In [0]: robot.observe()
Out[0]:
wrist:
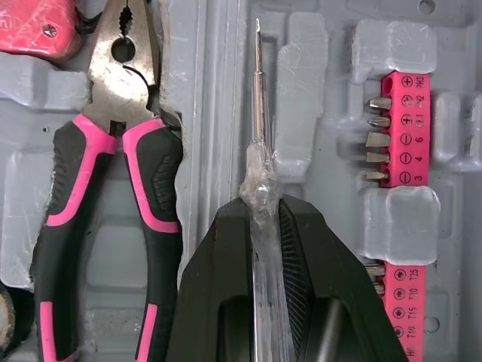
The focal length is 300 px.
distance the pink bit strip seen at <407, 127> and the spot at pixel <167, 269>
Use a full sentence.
The actual distance between the pink bit strip seen at <407, 127> and the spot at pixel <167, 269> is close to 11.2 centimeters.
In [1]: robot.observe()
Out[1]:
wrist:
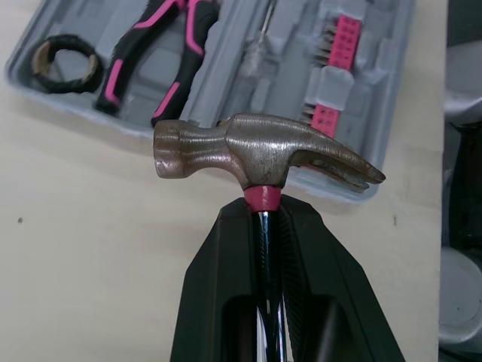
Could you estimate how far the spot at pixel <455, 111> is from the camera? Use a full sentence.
Along the camera's viewing axis, the spot at pixel <455, 111> is 34.2 centimeters out.
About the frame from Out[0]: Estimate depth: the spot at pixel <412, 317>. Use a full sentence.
In camera coordinates, the spot at pixel <412, 317> has a depth of 11.7 centimeters.
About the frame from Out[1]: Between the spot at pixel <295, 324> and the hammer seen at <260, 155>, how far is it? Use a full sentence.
In the real scene, the hammer seen at <260, 155> and the spot at pixel <295, 324> are separated by 4.8 centimeters, point to point.
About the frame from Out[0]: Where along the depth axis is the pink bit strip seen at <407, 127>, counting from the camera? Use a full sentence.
In camera coordinates, the pink bit strip seen at <407, 127> has a depth of 11.7 centimeters.
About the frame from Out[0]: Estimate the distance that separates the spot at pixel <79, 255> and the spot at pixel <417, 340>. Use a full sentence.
In the real scene, the spot at pixel <79, 255> and the spot at pixel <417, 340> are separated by 14.3 centimeters, point to point.
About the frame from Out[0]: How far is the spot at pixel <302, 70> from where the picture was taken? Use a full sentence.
The distance from the camera to the spot at pixel <302, 70> comes out to 11.8 centimeters.
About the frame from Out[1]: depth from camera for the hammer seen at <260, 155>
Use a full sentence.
Along the camera's viewing axis, the hammer seen at <260, 155> is 9.2 centimeters out.
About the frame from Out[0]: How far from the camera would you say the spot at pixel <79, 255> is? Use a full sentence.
Relative to the camera, the spot at pixel <79, 255> sits at a depth of 12.2 centimeters.
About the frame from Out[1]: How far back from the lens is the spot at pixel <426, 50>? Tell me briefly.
The depth of the spot at pixel <426, 50> is 23.7 centimeters.
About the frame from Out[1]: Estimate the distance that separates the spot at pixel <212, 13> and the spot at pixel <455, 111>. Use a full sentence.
In the real scene, the spot at pixel <212, 13> and the spot at pixel <455, 111> are separated by 30.6 centimeters, point to point.
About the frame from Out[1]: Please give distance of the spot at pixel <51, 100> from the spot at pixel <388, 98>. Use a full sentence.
Taking depth into account, the spot at pixel <51, 100> and the spot at pixel <388, 98> are 22.2 centimeters apart.
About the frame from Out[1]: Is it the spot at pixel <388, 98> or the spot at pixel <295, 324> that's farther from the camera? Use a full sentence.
From the camera's viewpoint, the farther of the spot at pixel <388, 98> and the spot at pixel <295, 324> is the spot at pixel <388, 98>.
